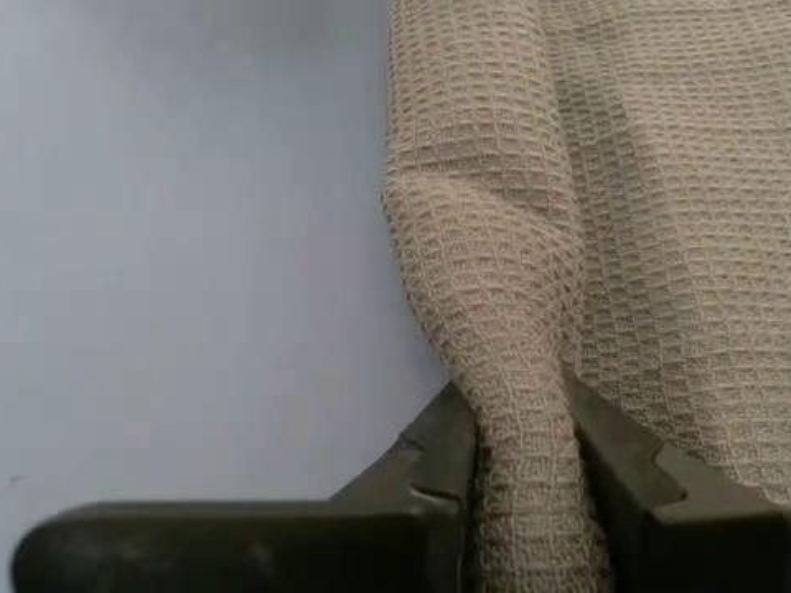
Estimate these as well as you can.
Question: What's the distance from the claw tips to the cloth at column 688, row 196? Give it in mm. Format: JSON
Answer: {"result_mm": 66}

